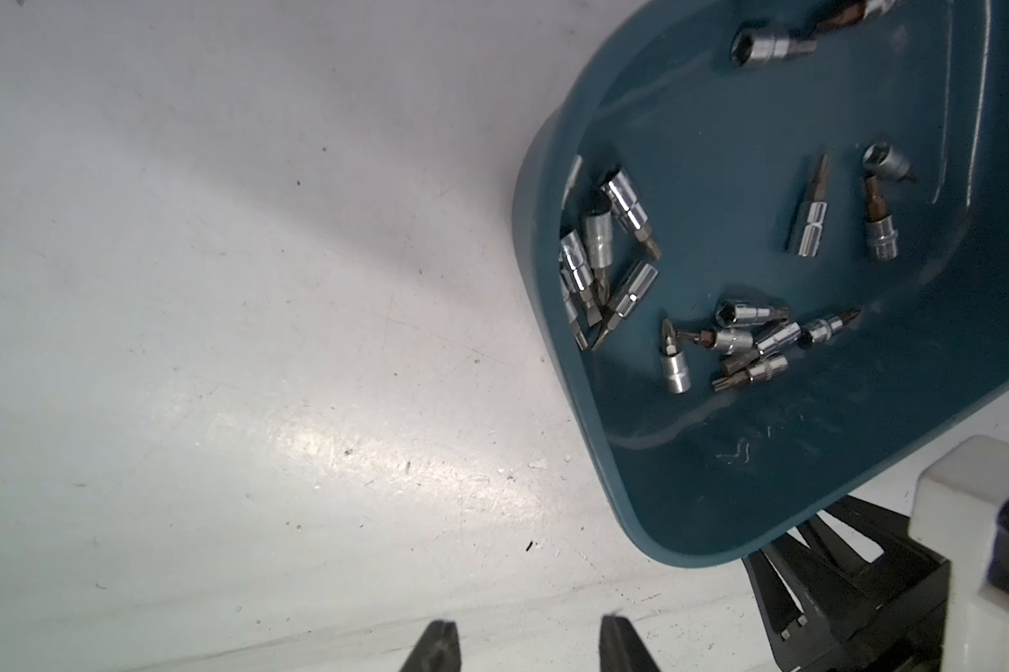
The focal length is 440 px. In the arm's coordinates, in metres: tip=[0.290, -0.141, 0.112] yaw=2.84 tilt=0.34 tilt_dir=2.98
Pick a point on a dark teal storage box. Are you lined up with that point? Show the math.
Dark teal storage box: pixel (976, 81)
Where the gripper would land: (425, 420)
Error right in the image ≈ 0.249 m
Error up in the image ≈ 0.121 m
Image right, in the arm's axes = (cos(yaw), sin(yaw)) = (cos(2.84), sin(2.84)) = (-0.955, 0.297)
Image up, in the arm's axes = (-sin(yaw), cos(yaw)) = (-0.297, -0.955)
Move = error right × image right + error up × image up = 0.249 × (-0.955, 0.297) + 0.121 × (-0.297, -0.955) = (-0.274, -0.042) m
New position = tip + move = (0.290, -0.141) + (-0.274, -0.042) = (0.016, -0.183) m
Length of the move = √((-0.274)² + (-0.042)²) = 0.277 m
Lined up (within 0.02 m)? 0.277 ≥ 0.02, so no
